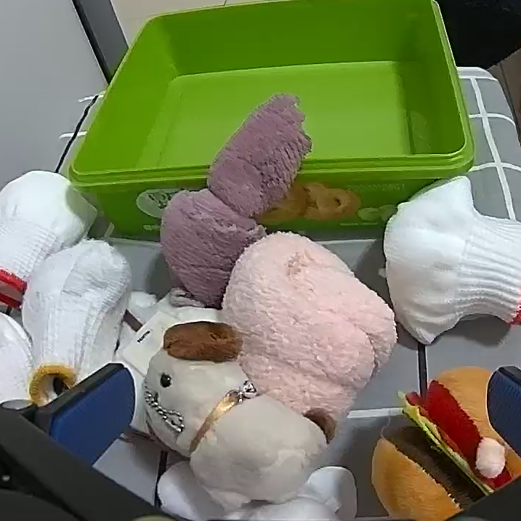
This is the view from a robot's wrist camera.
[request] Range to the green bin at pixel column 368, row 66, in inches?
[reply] 18.0
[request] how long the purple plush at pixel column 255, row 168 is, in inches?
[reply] 2.6
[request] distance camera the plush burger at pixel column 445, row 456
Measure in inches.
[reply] 7.9
